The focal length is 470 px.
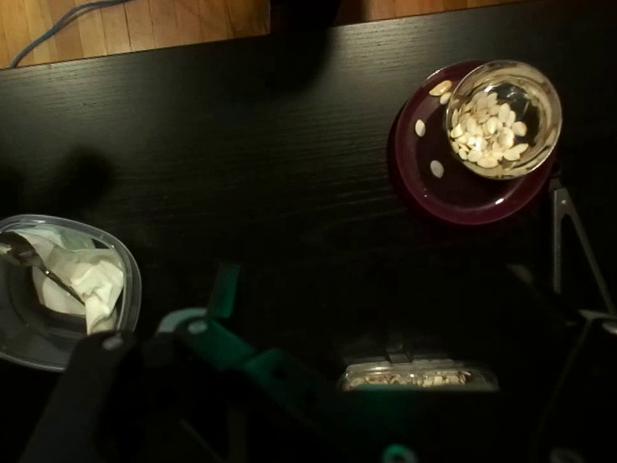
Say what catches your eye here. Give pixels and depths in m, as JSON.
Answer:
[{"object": "magenta plate", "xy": [462, 209], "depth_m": 0.558}]

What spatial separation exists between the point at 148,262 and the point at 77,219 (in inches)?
3.82

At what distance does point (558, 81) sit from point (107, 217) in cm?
54.7

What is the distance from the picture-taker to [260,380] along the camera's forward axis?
0.09 metres

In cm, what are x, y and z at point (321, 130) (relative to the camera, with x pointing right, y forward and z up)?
(1.5, 55.1, 11.7)

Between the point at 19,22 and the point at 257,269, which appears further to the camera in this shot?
the point at 19,22

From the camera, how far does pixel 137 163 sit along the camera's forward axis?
54.0 centimetres

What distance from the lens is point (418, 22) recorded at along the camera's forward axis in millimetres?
547

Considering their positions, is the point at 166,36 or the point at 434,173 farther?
the point at 166,36

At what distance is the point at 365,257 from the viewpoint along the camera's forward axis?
56.9 cm

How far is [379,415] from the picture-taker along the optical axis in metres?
0.08

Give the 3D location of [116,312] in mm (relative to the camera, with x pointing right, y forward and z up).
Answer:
(-219, 524, -93)

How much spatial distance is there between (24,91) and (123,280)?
24.6 cm

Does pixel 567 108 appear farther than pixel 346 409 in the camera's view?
Yes

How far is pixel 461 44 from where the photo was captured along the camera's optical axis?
1.811 ft

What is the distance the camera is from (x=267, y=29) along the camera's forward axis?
45.49 inches

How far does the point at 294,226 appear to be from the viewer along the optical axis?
56.0 cm

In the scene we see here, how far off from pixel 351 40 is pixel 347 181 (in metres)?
0.16
